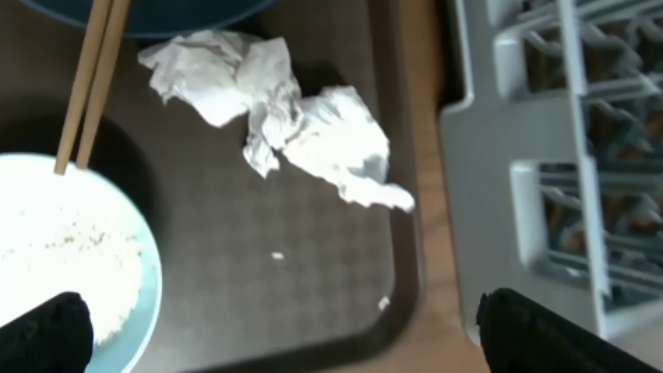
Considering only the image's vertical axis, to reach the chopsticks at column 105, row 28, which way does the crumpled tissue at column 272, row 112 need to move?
Up
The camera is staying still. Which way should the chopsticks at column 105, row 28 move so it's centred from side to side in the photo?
Right
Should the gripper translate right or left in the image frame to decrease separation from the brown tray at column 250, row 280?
Left
